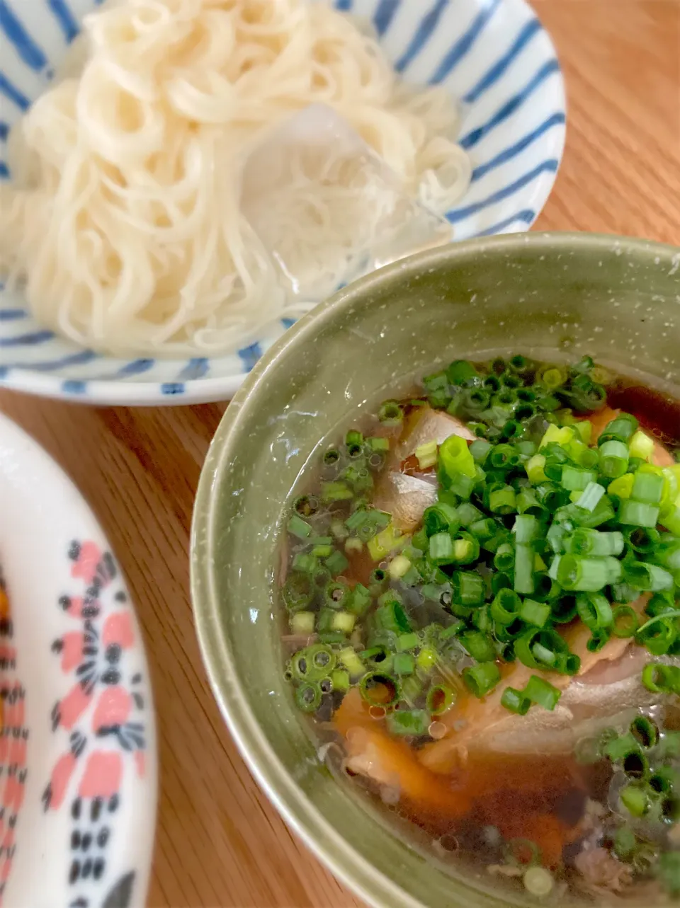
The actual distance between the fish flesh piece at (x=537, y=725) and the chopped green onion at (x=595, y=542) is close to 40 mm.
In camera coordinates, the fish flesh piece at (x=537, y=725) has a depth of 194 mm.
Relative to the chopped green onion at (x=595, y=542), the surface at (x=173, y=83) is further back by 89 mm.
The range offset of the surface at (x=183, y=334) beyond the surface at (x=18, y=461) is 52 mm.
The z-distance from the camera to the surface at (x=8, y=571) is 205 mm.
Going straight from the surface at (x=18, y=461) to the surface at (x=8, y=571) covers 23 mm.
